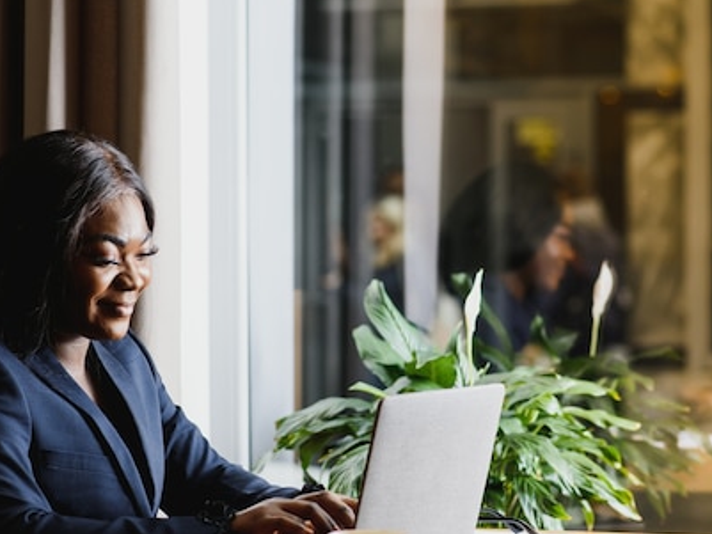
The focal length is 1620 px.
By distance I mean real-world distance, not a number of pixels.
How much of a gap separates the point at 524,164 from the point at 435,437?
8.77ft

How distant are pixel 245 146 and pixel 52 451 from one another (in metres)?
1.30

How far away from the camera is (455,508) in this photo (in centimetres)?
202

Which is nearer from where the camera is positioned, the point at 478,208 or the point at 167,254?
the point at 167,254

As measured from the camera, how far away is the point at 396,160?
11.7ft

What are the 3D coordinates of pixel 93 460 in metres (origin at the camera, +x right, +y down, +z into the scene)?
(-0.37, 0.27, 2.28)

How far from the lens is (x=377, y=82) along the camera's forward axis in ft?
11.6

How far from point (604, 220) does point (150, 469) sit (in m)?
2.22

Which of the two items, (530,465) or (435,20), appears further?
(435,20)

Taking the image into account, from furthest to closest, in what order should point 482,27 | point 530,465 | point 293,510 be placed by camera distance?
point 482,27
point 530,465
point 293,510

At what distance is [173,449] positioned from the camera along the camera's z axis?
256cm

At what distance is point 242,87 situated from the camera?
133 inches

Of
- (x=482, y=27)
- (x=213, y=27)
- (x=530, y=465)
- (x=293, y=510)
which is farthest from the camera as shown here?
(x=482, y=27)

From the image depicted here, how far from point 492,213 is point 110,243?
1.62 metres

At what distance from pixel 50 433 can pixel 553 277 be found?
67.3 inches

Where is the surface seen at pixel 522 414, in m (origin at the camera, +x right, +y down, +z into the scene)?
(0.29, 0.26, 2.85)

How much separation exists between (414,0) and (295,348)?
79 centimetres

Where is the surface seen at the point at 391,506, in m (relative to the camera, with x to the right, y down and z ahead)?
(0.04, 0.28, 1.90)

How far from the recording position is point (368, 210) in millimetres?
3619

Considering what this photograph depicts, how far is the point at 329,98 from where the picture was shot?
363 cm

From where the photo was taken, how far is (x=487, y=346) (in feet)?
10.9

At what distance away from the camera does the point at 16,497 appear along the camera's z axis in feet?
6.87

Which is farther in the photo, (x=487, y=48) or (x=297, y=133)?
(x=487, y=48)
